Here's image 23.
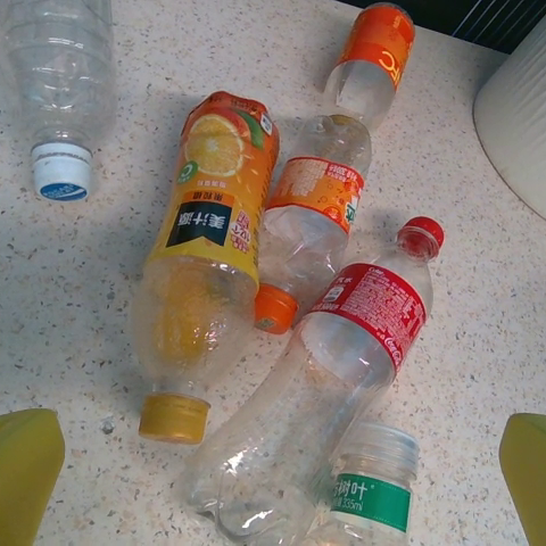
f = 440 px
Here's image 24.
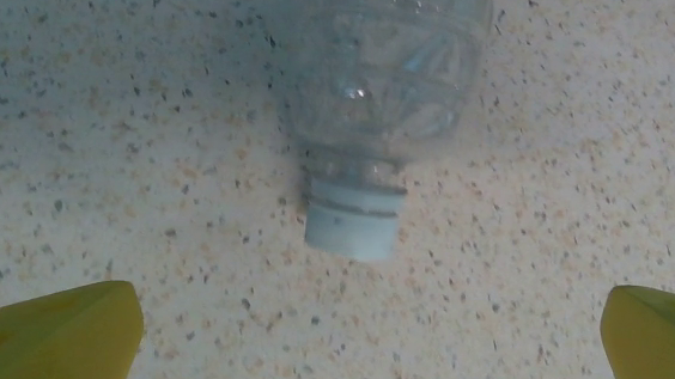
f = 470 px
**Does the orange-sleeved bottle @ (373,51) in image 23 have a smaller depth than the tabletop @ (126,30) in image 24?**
No

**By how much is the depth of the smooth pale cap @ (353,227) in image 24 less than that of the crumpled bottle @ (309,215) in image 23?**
5 inches

